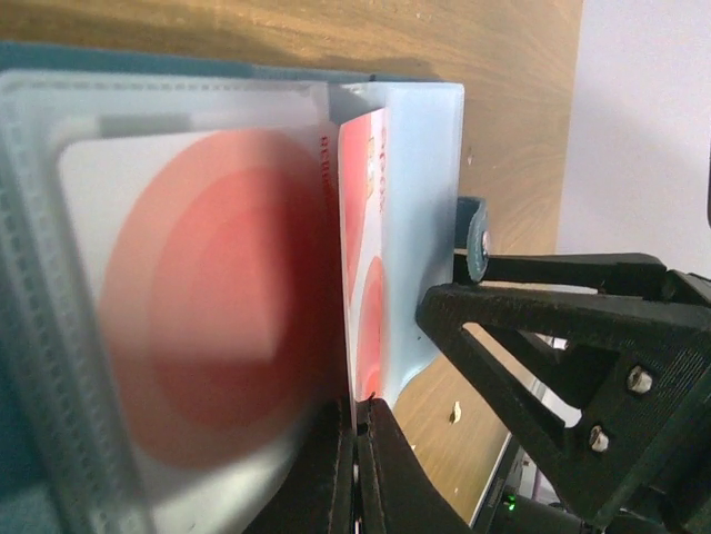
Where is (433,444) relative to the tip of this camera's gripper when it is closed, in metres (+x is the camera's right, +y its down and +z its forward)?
(0.038, 0.049, 0.115)

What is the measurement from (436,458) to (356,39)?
191 mm

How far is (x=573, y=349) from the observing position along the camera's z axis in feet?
0.55

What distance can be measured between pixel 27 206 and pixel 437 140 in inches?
4.77

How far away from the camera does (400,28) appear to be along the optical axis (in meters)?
0.13

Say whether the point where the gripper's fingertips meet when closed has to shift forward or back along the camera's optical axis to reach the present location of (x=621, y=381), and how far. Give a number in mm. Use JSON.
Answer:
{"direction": "forward", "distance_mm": 22}

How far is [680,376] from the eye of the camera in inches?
4.12

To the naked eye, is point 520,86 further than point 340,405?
Yes

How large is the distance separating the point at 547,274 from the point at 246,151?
0.14 metres

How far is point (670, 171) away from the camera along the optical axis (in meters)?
0.46

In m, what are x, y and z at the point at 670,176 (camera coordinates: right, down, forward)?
(0.339, -0.102, 0.461)

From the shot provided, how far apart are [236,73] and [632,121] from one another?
20.46 inches

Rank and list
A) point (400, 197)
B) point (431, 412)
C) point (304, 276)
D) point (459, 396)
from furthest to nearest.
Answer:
point (459, 396), point (431, 412), point (400, 197), point (304, 276)

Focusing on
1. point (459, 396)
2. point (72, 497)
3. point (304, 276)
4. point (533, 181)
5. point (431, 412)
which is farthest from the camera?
point (533, 181)

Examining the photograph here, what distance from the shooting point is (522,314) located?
0.13 m

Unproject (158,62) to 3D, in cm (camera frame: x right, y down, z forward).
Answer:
(-2.9, -3.1, 6.5)

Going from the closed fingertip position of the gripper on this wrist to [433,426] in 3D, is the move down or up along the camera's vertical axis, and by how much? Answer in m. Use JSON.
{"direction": "down", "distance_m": 0.039}

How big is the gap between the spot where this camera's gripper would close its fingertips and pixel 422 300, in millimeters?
60

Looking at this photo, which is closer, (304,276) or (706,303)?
(304,276)

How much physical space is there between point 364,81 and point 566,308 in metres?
0.08

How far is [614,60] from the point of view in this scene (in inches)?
18.04

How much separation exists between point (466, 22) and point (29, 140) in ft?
0.55

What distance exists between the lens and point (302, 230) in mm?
81

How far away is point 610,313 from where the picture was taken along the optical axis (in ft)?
0.37

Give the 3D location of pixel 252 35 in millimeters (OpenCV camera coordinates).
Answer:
(-19, -44, 80)

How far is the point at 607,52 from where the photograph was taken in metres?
0.46

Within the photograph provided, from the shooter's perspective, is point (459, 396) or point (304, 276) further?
point (459, 396)
